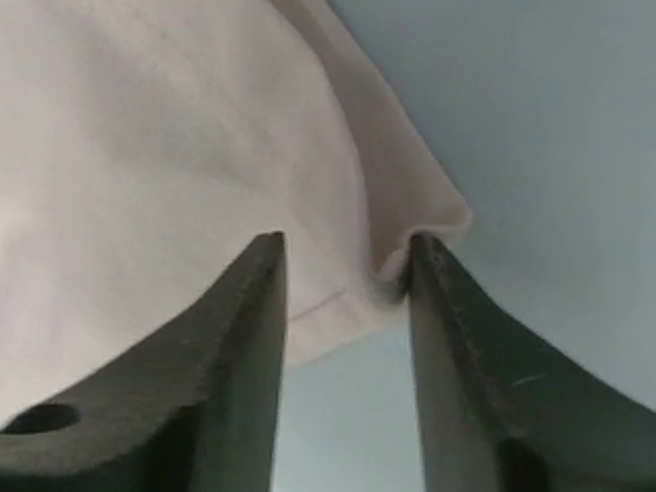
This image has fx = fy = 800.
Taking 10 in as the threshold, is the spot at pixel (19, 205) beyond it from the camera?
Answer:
no
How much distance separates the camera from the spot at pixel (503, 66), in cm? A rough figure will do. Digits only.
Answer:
13
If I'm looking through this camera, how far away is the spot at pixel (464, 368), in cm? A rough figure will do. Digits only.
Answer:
8
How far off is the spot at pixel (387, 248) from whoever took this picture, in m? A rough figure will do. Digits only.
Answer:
0.15
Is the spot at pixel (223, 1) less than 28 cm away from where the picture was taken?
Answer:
yes
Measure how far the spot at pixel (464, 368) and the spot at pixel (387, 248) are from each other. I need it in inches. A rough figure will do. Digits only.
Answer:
3
